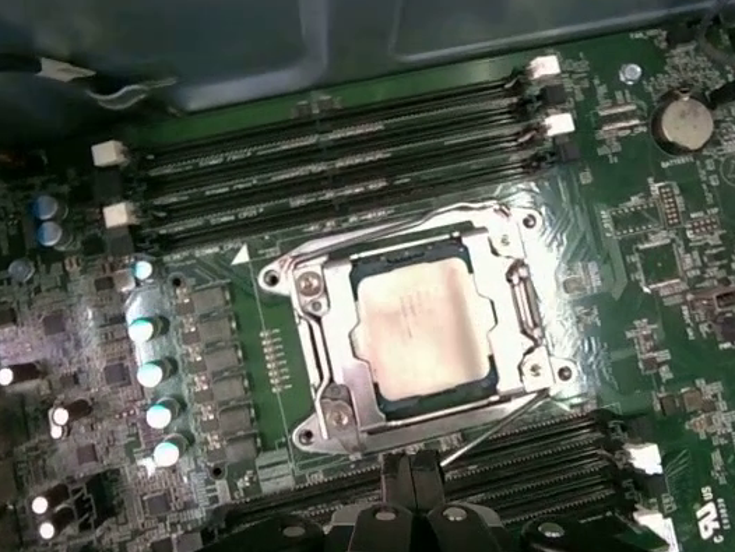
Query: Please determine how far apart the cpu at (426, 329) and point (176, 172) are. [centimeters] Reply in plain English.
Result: The real-world distance between the cpu at (426, 329) and point (176, 172) is approximately 10.2 centimeters.
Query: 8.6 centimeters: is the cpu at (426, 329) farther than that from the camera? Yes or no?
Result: yes
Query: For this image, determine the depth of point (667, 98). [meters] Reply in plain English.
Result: Seen from the camera, point (667, 98) lies at a depth of 0.204 meters.
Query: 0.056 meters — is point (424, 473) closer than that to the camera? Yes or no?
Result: no
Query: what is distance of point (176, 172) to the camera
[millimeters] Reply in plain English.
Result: The estimated depth of point (176, 172) from the camera is 191 millimeters.
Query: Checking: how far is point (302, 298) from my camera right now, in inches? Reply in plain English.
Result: The depth of point (302, 298) is 7.5 inches.
